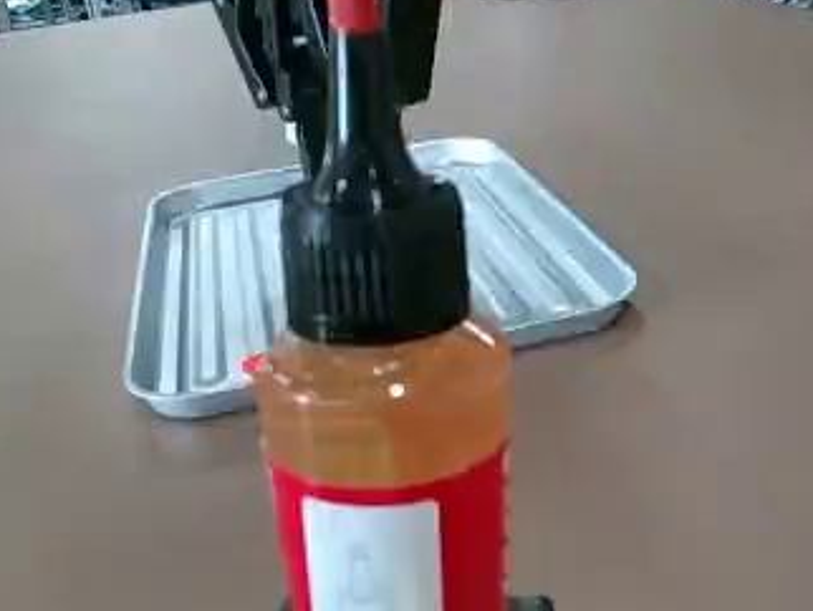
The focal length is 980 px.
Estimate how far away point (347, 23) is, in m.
0.106
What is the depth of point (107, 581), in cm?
27.3
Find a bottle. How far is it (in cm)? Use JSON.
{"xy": [382, 392], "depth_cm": 10.7}
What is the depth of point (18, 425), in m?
0.360
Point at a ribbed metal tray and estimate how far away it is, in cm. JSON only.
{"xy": [208, 301], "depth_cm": 43.3}
